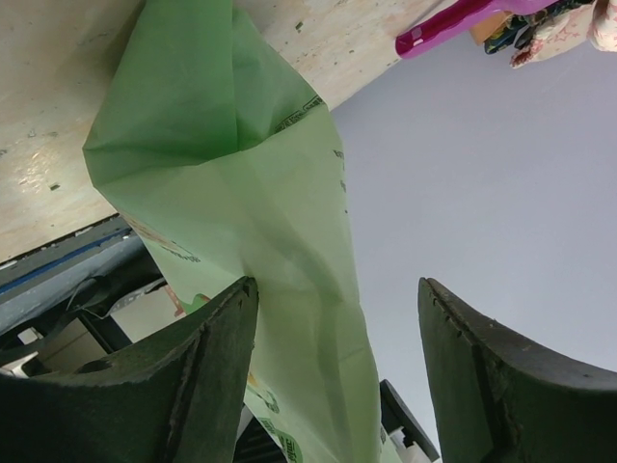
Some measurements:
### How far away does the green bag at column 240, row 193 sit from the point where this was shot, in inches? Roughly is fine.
about 5 inches

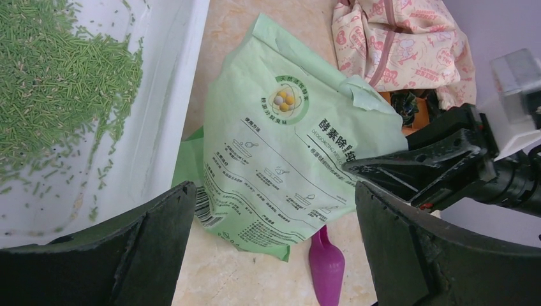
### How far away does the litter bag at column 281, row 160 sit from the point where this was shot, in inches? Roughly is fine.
about 11 inches

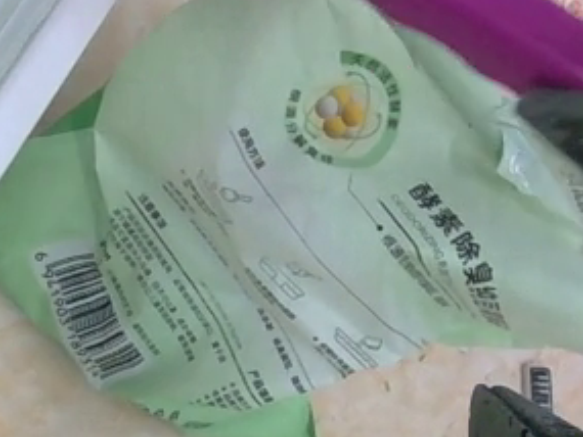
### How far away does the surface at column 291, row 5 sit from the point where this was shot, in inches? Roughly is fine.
about 13 inches

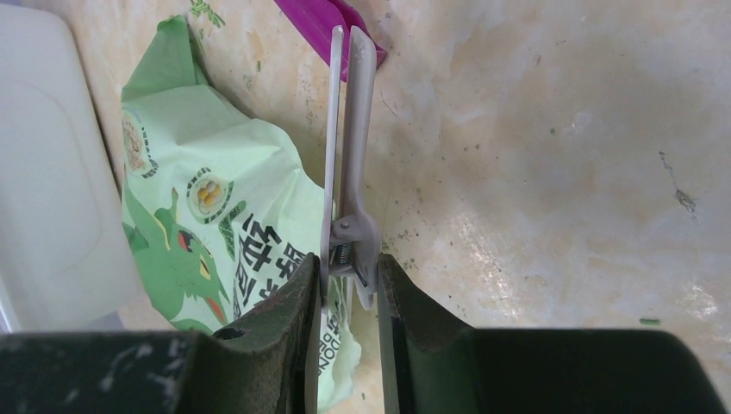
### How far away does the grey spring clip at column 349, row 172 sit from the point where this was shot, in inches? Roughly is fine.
about 6 inches

